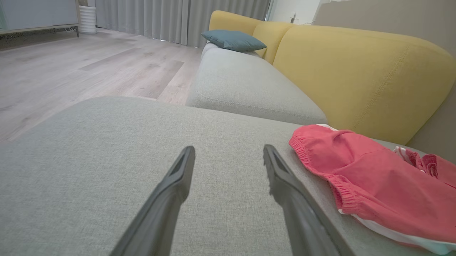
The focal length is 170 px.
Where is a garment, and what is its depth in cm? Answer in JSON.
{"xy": [399, 201], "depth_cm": 23.6}
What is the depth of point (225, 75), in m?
0.75
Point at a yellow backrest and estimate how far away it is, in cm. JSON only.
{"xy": [374, 75], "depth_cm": 56.9}
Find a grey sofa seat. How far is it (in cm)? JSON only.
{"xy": [84, 166], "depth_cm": 21.9}
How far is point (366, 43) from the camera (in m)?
0.64
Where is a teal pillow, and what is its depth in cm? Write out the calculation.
Pixel: (236, 41)
Edges: (201, 34), (266, 46)
Size in the image = sqrt((266 - 201)^2 + (46 - 34)^2) = 66 px
Actual size: about 65.0 cm
Distance from the camera = focal length * actual size / size in the image = 170 * 65.0 / 66 = 167.4 cm
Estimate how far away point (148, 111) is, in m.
0.37
